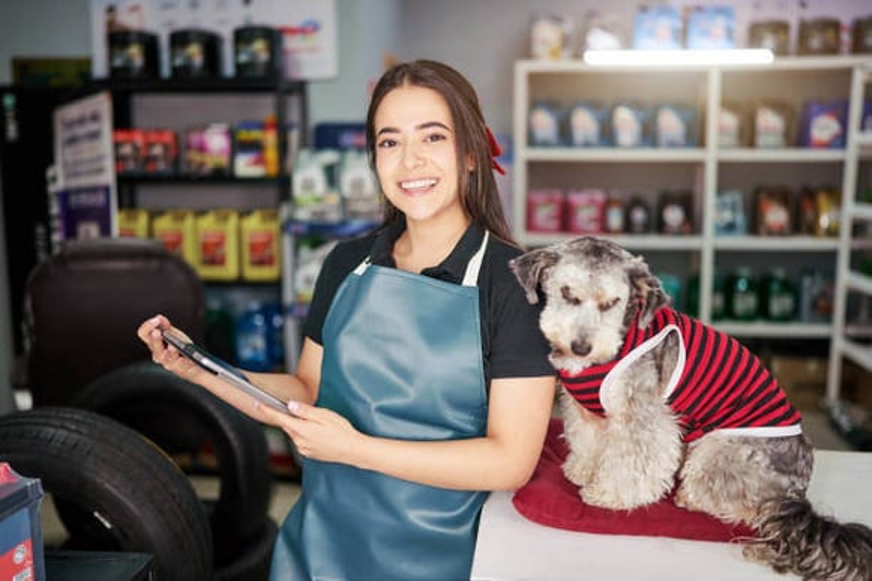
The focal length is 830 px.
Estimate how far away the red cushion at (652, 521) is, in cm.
134.6
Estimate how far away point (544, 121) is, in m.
5.336
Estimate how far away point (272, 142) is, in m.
4.562
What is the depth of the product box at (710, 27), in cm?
500.8
